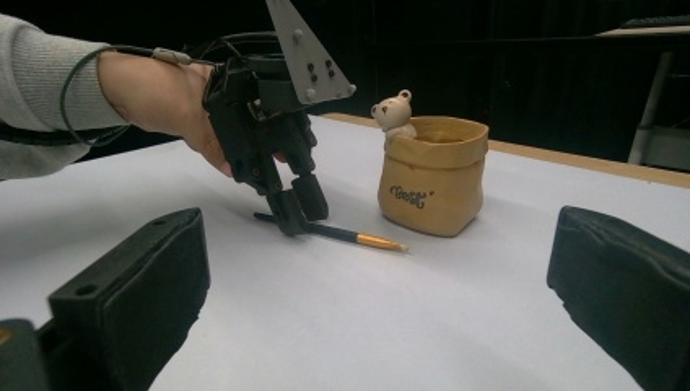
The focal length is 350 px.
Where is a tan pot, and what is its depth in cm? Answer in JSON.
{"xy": [433, 175], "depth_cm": 25.3}
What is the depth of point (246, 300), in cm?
22.6
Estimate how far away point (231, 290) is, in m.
0.236
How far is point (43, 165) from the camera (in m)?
0.282
